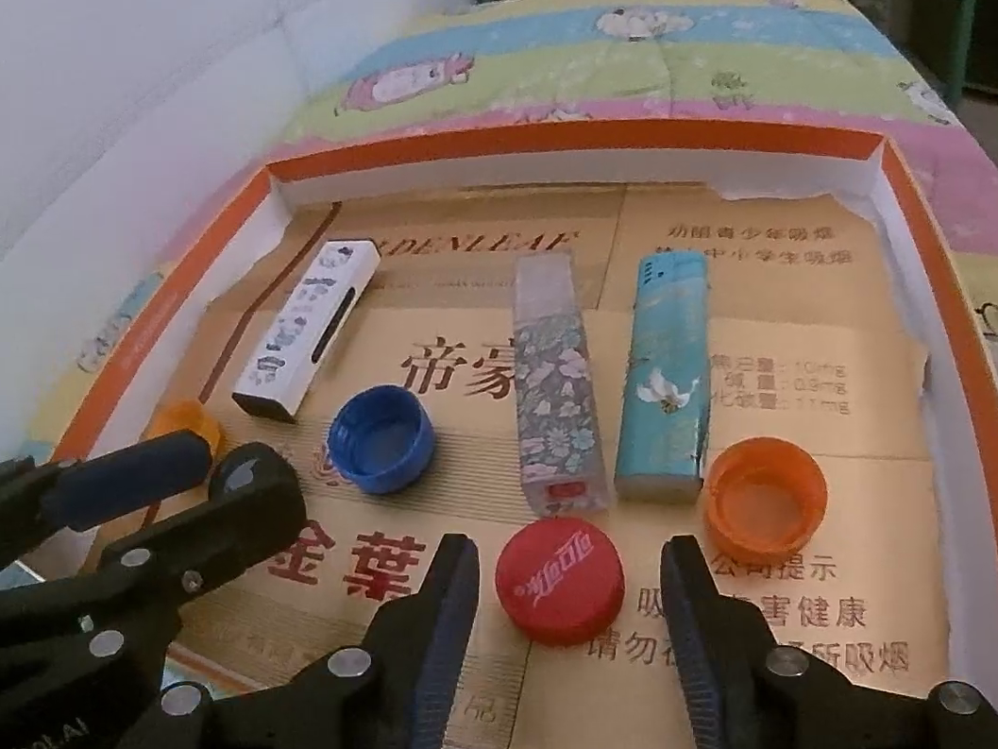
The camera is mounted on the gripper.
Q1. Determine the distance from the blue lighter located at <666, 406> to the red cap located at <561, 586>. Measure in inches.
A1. 2.1 inches

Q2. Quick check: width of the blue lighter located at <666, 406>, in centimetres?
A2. 2.2 centimetres

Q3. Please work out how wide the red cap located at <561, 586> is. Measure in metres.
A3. 0.028 metres

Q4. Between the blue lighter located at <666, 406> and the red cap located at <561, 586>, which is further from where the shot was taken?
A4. the blue lighter

